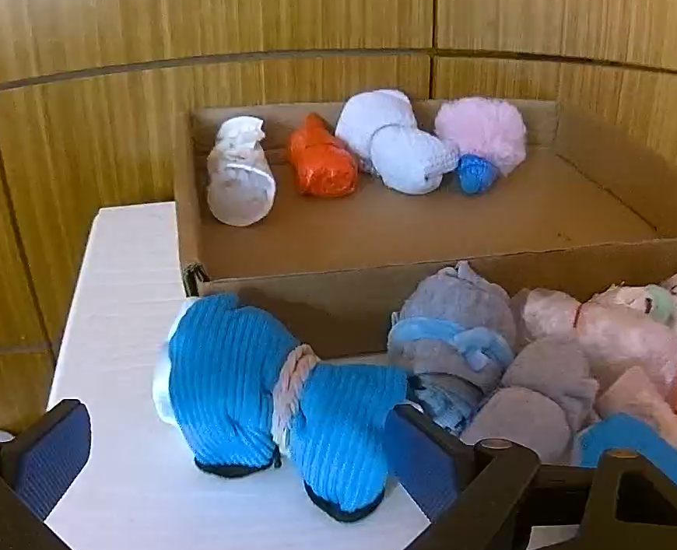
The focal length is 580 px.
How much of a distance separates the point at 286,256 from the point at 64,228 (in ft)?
0.679

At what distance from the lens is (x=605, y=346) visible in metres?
0.217

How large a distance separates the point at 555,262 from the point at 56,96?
0.338 m

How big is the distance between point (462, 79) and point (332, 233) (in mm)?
190

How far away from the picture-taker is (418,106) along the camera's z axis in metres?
0.427

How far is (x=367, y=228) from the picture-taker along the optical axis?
0.353m

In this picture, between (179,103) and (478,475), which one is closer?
(478,475)

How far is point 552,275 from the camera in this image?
0.827 feet

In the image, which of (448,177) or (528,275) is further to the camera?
(448,177)

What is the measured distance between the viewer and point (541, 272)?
25.0cm

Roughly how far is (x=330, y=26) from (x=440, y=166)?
0.130 meters

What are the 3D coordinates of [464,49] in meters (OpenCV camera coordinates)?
(0.104, -0.177, 0.427)

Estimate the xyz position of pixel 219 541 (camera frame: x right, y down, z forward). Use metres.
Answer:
(-0.038, 0.091, 0.178)

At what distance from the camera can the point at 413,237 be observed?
34.6 cm

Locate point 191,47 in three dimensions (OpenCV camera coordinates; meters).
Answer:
(-0.099, -0.159, 0.371)

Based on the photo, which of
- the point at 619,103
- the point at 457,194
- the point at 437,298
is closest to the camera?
the point at 437,298

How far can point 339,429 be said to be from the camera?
174 mm

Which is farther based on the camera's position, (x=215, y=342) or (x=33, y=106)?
(x=33, y=106)

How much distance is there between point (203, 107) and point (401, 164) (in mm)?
149

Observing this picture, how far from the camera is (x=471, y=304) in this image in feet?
0.723

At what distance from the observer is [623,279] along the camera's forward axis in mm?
266

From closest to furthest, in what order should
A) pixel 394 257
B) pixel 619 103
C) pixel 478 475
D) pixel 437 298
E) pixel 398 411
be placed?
1. pixel 478 475
2. pixel 398 411
3. pixel 437 298
4. pixel 394 257
5. pixel 619 103

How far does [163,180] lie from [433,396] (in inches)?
11.73
